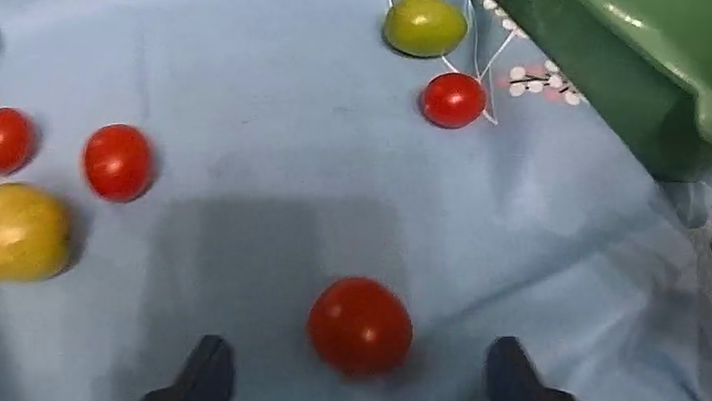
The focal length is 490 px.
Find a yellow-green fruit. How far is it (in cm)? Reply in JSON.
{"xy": [13, 232], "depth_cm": 12.6}
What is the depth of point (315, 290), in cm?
16.9
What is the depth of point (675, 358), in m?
0.168
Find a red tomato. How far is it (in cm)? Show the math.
Position in the image: (452, 101)
Opposite edges: (452, 72), (452, 129)
Size in the image = 129 − 72 = 57 px
Actual size ≈ 2.7 cm
Depth = focal length × actual size / size in the image = 490 × 2.7 / 57 = 23.2 cm
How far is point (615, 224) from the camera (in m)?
0.184
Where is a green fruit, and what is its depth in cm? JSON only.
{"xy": [423, 25], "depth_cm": 23.2}
